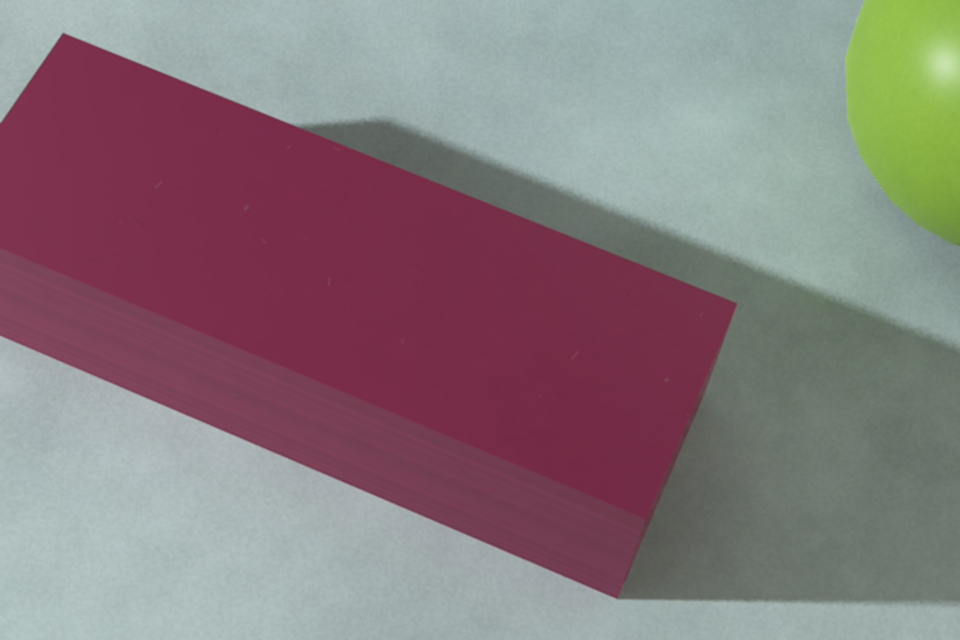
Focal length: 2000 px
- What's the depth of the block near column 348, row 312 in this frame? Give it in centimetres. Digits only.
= 35.4
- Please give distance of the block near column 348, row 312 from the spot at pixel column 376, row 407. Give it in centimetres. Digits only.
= 1.9
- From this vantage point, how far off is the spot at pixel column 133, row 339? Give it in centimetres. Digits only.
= 36.4
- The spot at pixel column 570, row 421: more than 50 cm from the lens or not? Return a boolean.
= False
